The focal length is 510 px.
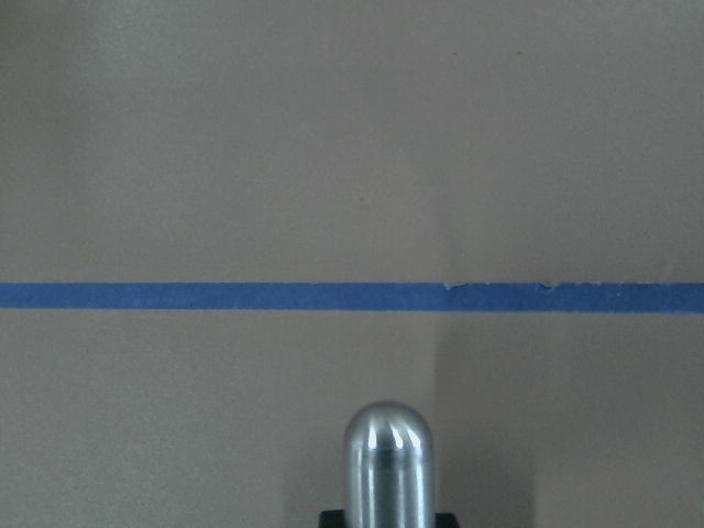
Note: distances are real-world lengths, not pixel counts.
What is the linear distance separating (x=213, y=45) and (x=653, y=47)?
0.486ft

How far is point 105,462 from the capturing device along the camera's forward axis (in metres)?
0.193

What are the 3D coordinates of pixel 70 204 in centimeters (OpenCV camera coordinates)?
(-10.7, -2.4, 19.4)

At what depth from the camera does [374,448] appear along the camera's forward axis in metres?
0.147

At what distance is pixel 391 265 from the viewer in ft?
0.577

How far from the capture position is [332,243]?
0.179 m

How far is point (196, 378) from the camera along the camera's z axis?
0.613 feet

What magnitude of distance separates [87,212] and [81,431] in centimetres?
8.3

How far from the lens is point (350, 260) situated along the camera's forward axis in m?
0.178

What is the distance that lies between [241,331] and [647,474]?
143 millimetres

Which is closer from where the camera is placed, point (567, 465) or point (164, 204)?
point (567, 465)

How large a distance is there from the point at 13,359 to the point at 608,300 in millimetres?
219

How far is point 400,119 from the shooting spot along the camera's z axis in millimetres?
175

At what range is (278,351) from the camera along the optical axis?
0.182 metres

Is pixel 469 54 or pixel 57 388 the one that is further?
pixel 57 388

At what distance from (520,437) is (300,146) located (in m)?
0.124

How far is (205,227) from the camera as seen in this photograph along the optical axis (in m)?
0.186

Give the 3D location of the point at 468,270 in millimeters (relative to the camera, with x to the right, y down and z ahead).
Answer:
(39, 1, 172)

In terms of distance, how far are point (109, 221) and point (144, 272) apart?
2.4cm

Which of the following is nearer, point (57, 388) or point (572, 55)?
point (572, 55)

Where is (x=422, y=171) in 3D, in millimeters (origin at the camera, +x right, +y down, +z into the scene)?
(24, -33, 174)
